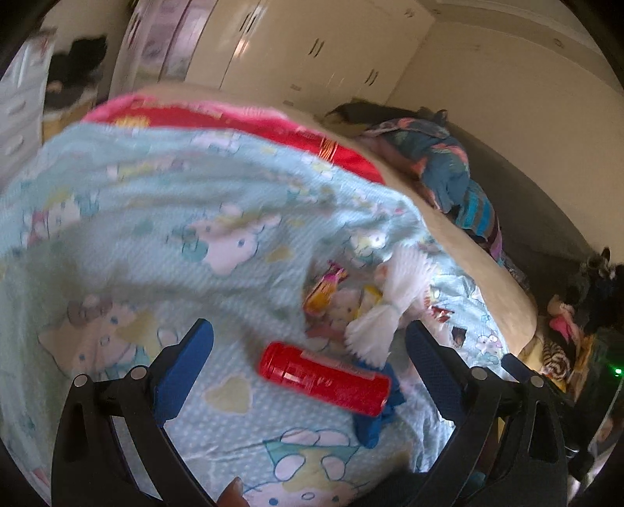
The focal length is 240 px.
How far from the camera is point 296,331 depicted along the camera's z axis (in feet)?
0.674

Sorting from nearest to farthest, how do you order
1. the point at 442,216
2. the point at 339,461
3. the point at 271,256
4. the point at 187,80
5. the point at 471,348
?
the point at 339,461, the point at 271,256, the point at 471,348, the point at 442,216, the point at 187,80

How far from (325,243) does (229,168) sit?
20.1 centimetres

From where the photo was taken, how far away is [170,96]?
663 mm

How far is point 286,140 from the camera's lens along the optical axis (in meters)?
0.596

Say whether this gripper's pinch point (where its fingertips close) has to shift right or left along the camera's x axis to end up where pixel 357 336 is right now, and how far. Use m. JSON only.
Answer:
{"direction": "right", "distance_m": 0.037}

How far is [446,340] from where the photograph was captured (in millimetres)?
213

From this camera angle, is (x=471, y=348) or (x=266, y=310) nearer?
(x=266, y=310)

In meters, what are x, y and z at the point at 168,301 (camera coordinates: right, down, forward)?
(-0.119, 0.038, 0.172)

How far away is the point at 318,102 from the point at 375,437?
290.3 cm

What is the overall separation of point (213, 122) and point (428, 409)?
0.677 metres

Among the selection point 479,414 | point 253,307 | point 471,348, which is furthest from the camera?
point 471,348

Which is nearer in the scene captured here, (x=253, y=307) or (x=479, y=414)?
(x=479, y=414)

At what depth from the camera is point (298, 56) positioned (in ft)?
6.078

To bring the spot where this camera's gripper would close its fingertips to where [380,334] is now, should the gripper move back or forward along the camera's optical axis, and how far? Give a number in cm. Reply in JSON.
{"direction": "forward", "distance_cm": 4.6}

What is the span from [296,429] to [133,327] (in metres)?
0.144

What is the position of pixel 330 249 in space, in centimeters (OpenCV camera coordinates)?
(2.8, -0.9, 32.9)

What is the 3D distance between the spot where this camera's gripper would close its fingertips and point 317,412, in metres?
0.089

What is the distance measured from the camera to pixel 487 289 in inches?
24.19

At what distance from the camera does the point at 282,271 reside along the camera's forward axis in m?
0.246

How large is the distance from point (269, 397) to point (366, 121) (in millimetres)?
1586

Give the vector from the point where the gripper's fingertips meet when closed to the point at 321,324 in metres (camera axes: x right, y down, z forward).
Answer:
(0.011, 0.031, 0.097)

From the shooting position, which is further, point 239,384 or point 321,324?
point 321,324

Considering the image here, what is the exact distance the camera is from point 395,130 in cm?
125.6

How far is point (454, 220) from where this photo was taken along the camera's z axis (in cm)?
102.4

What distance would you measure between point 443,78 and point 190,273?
3.000 m

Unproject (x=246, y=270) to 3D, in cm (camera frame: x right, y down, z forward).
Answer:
(-6.5, 1.4, 23.9)
